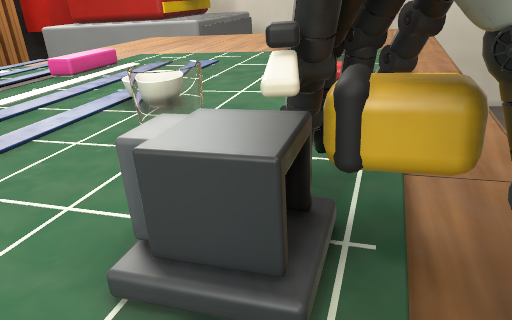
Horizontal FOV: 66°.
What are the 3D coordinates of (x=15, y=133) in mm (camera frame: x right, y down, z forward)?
(-337, -37, 558)

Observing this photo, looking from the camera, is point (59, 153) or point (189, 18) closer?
point (59, 153)

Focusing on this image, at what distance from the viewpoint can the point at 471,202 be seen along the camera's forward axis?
340 millimetres

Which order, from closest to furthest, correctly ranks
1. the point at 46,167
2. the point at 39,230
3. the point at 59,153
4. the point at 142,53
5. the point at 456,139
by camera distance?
the point at 456,139, the point at 39,230, the point at 46,167, the point at 59,153, the point at 142,53

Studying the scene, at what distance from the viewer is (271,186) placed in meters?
0.194

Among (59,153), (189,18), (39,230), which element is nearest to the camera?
(39,230)

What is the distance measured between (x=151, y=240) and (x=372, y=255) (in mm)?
142

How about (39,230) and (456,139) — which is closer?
(456,139)

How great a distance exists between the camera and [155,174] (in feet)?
0.700

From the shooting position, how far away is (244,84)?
31.61 inches

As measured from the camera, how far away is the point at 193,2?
8.777 feet

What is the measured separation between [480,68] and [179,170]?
135.83 inches

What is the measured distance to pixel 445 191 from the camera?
1.185 feet

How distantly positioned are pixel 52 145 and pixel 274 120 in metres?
0.389

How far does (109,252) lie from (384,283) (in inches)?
7.40

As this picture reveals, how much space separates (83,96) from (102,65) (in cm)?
39.0

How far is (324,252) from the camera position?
248mm

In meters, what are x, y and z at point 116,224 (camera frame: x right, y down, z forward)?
(-0.112, 0.052, 0.321)

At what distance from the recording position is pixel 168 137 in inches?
8.90

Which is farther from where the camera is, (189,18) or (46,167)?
(189,18)

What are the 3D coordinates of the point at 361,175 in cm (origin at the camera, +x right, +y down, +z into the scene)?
(10.0, 1.5, 37.6)

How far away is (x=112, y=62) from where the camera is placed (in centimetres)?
118.0

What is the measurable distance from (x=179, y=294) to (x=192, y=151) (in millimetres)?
79
